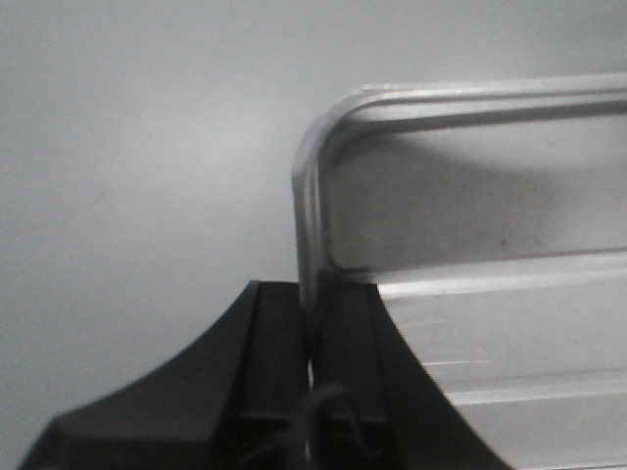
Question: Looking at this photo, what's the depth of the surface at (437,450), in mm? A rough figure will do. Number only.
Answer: 63

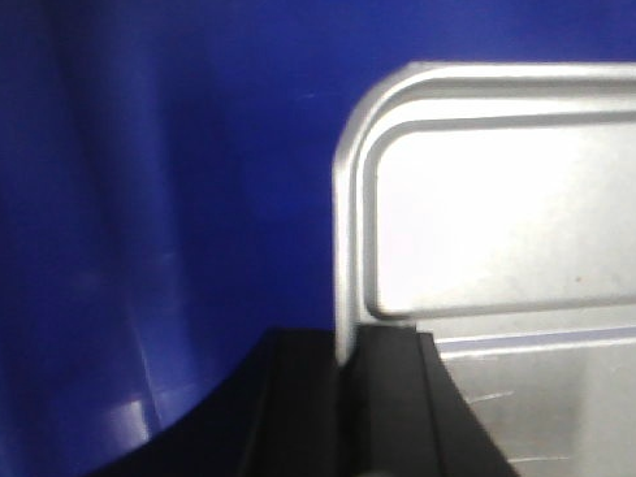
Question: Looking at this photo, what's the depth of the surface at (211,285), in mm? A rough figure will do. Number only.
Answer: 270

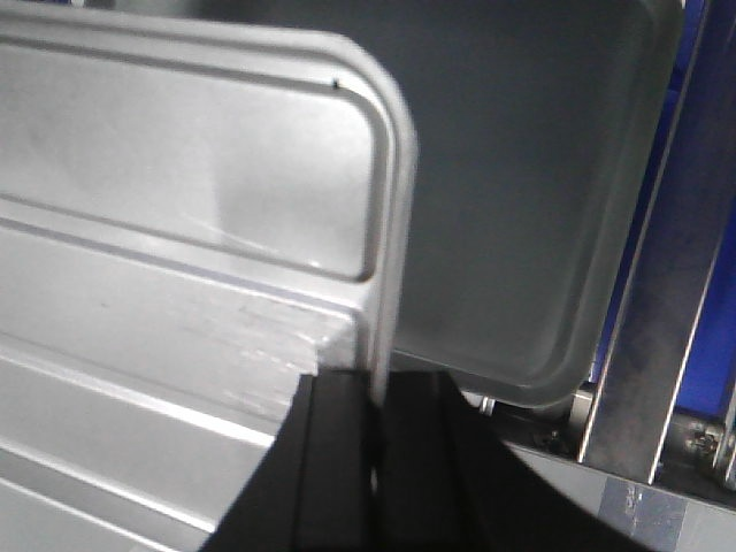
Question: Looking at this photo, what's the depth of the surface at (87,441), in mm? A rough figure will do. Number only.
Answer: 160

